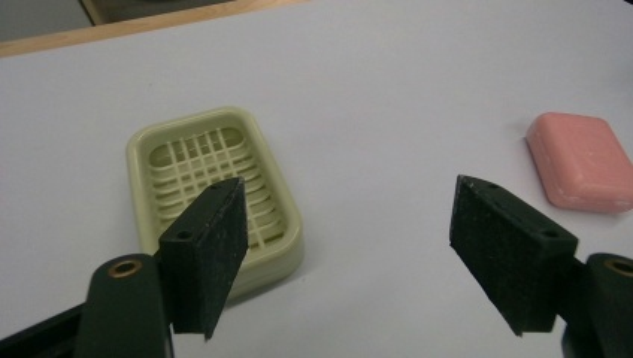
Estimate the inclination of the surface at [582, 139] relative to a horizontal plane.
1 deg
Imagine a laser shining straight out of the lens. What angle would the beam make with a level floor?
54 deg
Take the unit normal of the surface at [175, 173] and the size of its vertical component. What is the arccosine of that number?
4 deg
